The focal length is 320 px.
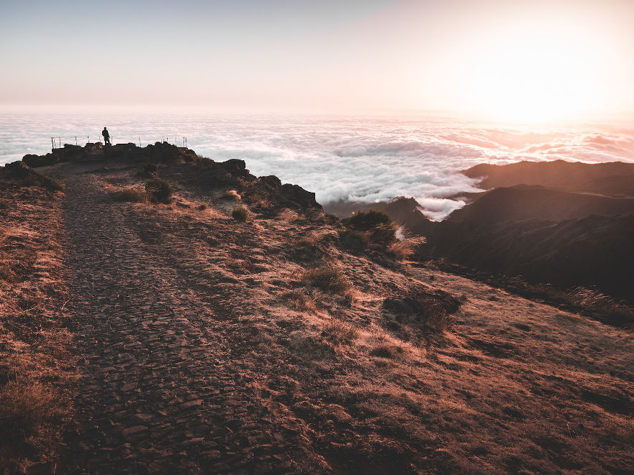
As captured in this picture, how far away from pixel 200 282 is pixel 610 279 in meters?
46.1

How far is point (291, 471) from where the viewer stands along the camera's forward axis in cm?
351

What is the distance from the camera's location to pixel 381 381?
534 cm

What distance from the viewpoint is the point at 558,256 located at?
4325 cm

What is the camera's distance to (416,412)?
476 cm

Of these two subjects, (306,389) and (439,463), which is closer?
(439,463)

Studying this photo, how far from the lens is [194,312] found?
6.31 meters

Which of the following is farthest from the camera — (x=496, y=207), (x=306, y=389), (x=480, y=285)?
(x=496, y=207)

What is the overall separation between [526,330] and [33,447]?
1101cm

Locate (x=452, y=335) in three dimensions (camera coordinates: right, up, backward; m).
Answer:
(3.54, -2.58, -8.33)

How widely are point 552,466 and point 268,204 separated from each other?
17.1 m

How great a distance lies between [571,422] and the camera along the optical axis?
532 centimetres

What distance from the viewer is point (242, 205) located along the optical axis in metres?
18.1

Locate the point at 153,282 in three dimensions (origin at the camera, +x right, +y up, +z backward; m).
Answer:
(-3.82, -1.05, -7.29)

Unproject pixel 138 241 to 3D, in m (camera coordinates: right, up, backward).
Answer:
(-5.53, -0.14, -9.67)

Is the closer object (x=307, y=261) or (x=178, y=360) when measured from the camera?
(x=178, y=360)

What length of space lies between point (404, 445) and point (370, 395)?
881 millimetres

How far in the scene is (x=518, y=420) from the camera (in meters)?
5.12

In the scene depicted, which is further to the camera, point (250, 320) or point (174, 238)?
point (174, 238)

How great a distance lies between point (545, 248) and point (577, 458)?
52582 millimetres

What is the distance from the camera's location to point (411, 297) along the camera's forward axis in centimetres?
1025

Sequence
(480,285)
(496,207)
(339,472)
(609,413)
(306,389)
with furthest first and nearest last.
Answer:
1. (496,207)
2. (480,285)
3. (609,413)
4. (306,389)
5. (339,472)

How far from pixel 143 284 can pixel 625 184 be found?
9767cm
